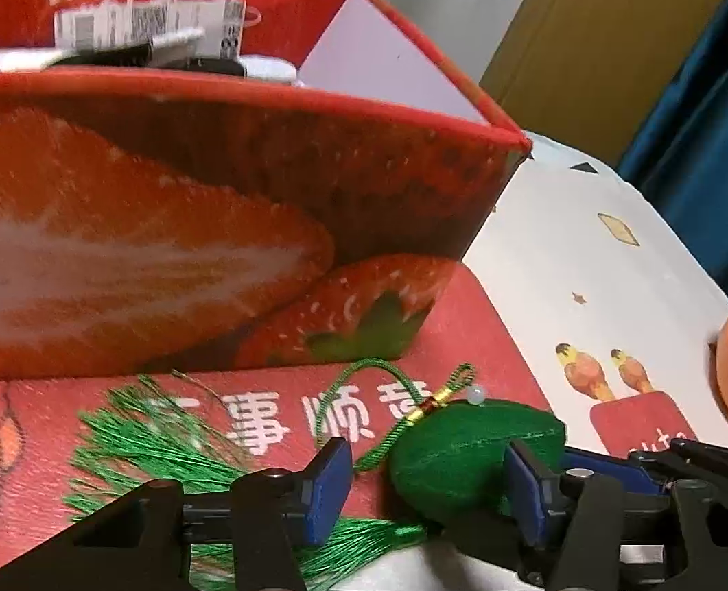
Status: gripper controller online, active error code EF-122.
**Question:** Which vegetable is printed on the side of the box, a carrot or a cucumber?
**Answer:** Neither, the side of the box is printed with strawberries.

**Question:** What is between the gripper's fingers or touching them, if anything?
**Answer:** A green fabric pouch with a tassel

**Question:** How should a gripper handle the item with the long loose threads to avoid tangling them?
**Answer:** Grip it gently by its padded body and keep the loose threads clear of the fingers.

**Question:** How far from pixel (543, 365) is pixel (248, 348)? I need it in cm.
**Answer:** Approx. 16.7 cm

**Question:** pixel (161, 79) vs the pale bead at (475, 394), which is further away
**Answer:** The pale bead at (475, 394)

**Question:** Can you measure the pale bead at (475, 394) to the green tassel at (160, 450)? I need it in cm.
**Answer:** Approx. 12.0 cm

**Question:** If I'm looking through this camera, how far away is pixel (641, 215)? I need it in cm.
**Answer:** Approx. 50.5 cm

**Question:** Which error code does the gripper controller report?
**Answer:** The gripper controller reports error code EF-122.

